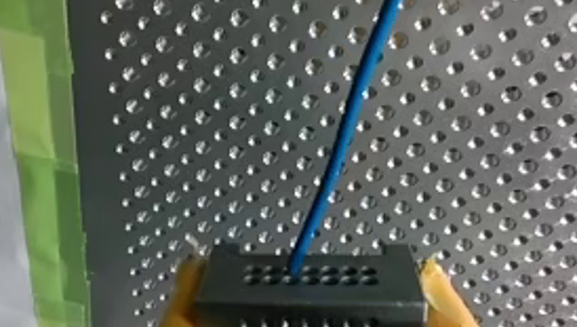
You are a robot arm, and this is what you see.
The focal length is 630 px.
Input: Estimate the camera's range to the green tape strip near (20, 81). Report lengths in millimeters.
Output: 368 millimeters
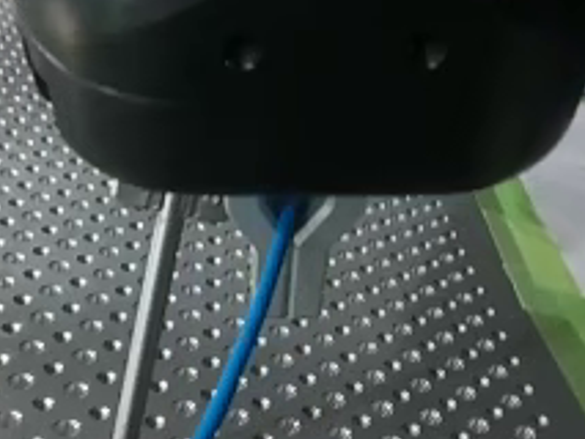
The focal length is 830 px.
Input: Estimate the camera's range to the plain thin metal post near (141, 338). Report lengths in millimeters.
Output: 235 millimeters
